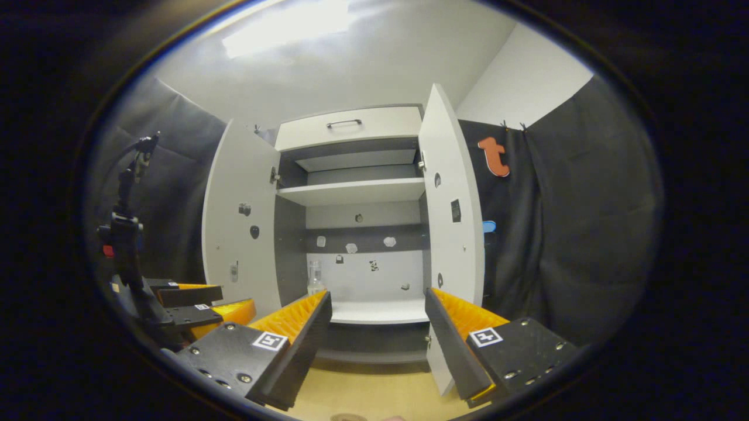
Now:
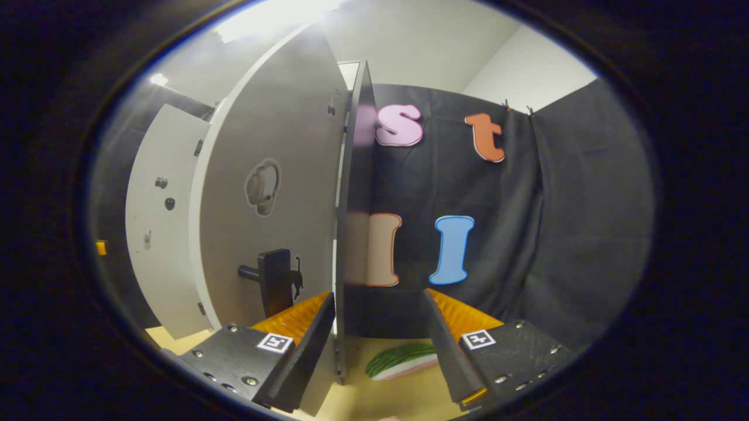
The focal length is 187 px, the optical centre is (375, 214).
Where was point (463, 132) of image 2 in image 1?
[478, 155]
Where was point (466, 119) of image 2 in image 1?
[478, 144]
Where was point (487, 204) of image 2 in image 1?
[502, 210]
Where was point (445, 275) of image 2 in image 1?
hidden
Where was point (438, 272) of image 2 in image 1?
hidden
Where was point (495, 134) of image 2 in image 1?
[500, 154]
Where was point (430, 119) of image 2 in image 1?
hidden
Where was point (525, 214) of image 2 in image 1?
[530, 214]
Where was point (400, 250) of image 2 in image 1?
hidden
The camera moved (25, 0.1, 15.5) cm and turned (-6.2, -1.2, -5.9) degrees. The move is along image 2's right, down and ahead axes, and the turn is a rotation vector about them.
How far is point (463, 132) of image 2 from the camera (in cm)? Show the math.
In image 1: (478, 155)
Lens distortion: too large to triangulate
Estimated depth ≈ 67.2 cm
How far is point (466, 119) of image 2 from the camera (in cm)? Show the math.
In image 1: (478, 144)
Lens distortion: too large to triangulate
Estimated depth ≈ 67.5 cm
